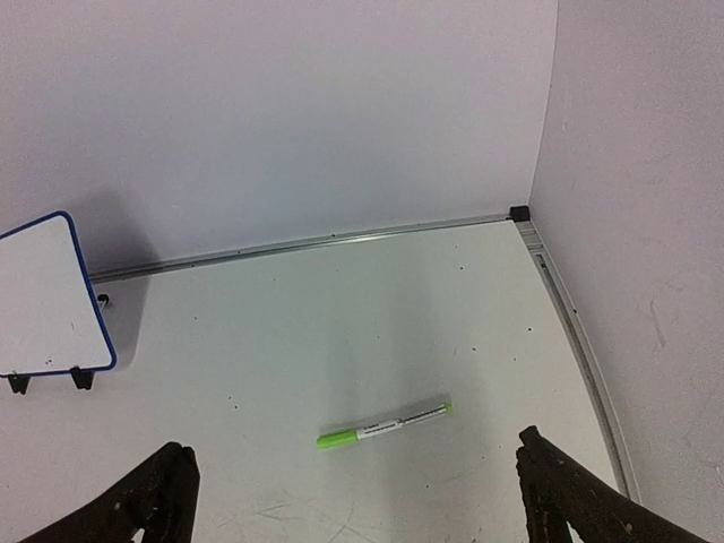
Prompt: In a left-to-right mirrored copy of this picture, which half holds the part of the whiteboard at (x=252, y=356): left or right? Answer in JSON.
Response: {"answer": "right"}

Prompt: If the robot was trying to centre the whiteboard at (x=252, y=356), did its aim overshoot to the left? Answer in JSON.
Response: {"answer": "no"}

